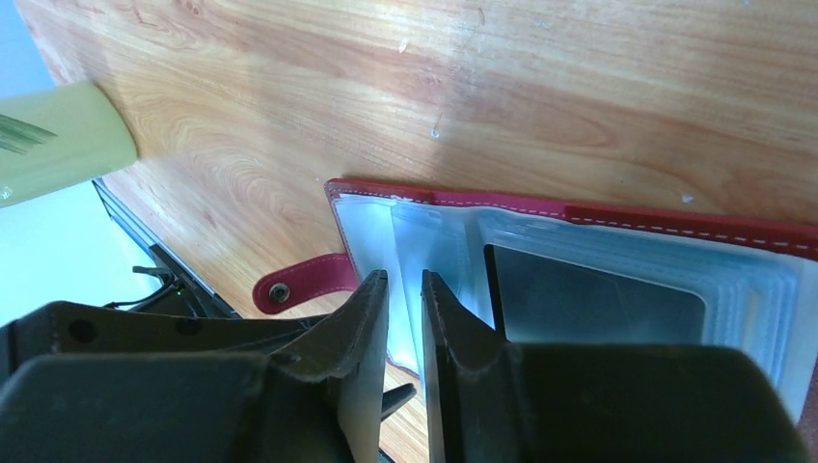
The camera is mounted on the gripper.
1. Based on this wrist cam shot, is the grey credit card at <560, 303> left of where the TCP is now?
No
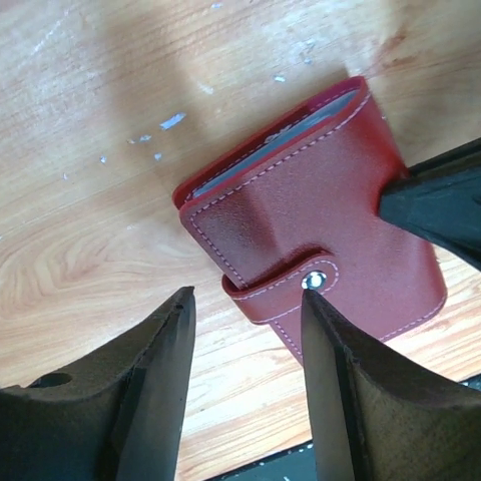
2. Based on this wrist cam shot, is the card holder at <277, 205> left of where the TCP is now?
No
